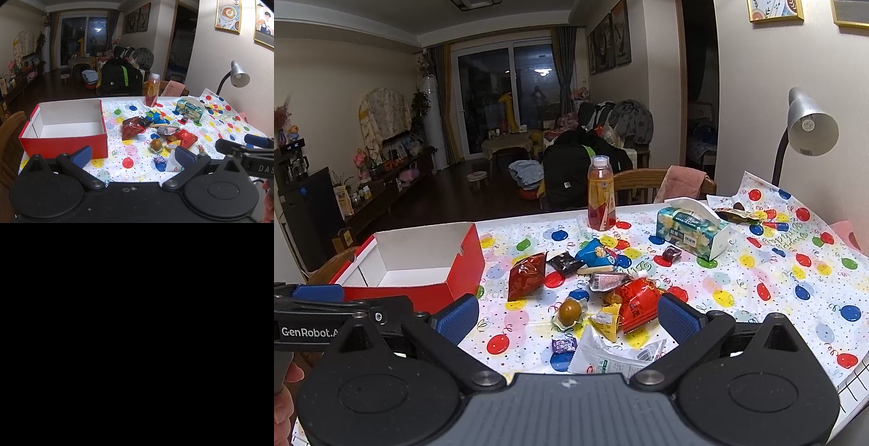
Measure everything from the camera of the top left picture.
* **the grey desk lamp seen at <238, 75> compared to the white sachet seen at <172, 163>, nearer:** white sachet
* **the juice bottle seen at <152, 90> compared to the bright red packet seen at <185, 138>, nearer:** bright red packet
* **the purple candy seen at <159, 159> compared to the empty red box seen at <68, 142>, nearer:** empty red box
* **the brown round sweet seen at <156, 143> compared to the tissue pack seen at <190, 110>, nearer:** brown round sweet
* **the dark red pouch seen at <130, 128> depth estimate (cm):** 47.5
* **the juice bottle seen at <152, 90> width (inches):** 2.5
